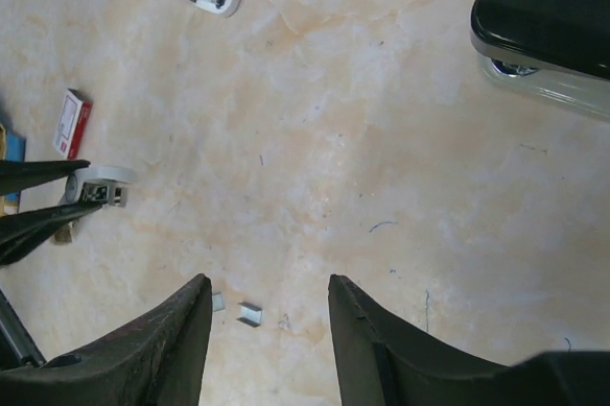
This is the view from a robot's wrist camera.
The small red-edged box located at (77, 108) lies ahead of the gripper tips, along the gripper axis, by 29.4 centimetres.
Seen from the wrist camera, the small red-edged box located at (77, 108) is offset from the fingertips by 21.3 centimetres to the left.
